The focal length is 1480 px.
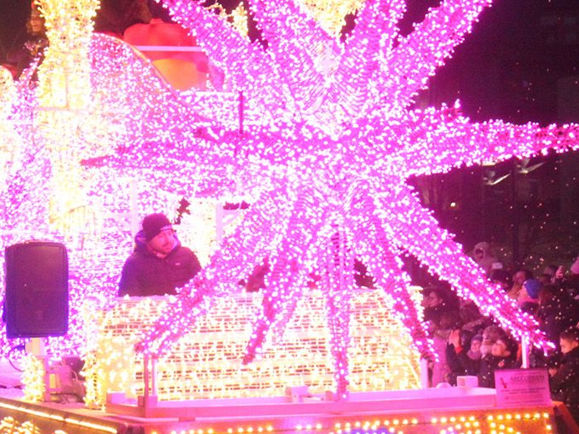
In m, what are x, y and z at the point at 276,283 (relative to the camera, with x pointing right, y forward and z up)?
(-0.08, 9.61, -0.43)

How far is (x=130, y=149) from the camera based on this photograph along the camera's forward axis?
382 inches

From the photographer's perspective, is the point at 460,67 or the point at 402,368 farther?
the point at 460,67

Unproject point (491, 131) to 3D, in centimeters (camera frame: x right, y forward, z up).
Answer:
(132, 986, 56)

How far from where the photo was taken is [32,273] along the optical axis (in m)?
9.82

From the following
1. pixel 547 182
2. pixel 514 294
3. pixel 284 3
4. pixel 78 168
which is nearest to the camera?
pixel 284 3

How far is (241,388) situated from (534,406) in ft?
6.20

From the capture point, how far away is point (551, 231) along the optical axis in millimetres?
44796

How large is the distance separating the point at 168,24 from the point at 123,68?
6.56ft

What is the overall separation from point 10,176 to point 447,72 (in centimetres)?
3919

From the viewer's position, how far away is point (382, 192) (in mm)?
9794

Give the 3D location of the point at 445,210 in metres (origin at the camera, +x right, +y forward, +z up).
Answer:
(2.52, 24.24, 0.10)

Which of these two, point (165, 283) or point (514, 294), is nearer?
point (165, 283)

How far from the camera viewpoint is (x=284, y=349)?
9768 mm

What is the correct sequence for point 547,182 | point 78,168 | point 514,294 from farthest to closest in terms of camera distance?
point 547,182 > point 514,294 > point 78,168

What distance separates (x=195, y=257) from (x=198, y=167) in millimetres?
1531

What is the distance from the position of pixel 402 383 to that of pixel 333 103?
2.09 m

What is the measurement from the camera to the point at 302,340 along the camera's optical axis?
9857 millimetres

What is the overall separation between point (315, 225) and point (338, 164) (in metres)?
0.44

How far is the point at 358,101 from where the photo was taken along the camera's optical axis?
9656 millimetres

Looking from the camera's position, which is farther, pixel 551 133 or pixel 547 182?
pixel 547 182

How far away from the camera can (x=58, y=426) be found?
951 cm

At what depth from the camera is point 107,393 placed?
9.66 metres
